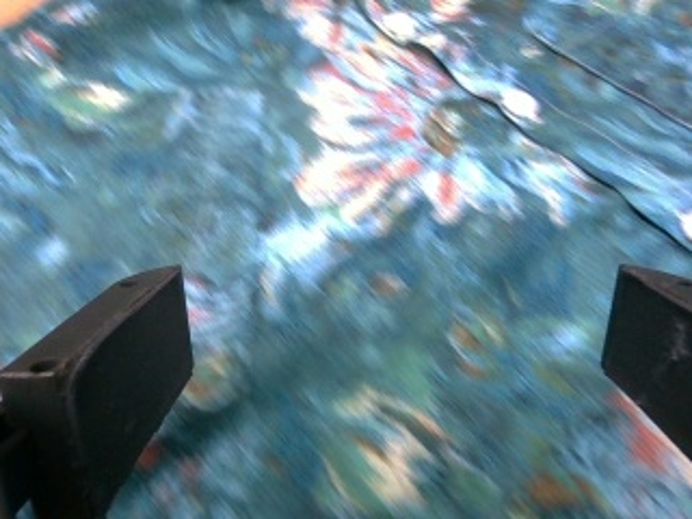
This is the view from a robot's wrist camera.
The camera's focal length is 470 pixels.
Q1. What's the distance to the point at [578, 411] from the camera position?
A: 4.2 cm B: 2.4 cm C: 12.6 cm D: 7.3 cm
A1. C

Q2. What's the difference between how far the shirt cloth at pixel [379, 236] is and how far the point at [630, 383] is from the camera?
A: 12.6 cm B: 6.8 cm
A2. B

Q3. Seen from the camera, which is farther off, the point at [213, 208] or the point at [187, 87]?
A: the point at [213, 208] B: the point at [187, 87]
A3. B

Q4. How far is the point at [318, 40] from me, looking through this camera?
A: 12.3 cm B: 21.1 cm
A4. B

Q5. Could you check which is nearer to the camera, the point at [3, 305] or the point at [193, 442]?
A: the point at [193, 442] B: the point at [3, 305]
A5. A

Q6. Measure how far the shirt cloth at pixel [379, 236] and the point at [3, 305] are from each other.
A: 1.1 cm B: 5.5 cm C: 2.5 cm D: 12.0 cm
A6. D

